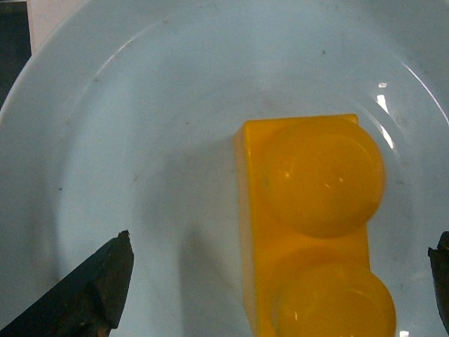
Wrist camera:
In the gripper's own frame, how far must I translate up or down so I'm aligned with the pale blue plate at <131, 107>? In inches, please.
1.0 inches up
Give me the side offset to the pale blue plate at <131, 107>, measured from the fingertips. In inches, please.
1.9 inches to the left
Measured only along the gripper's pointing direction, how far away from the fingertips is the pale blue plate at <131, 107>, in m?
Approximately 0.045 metres
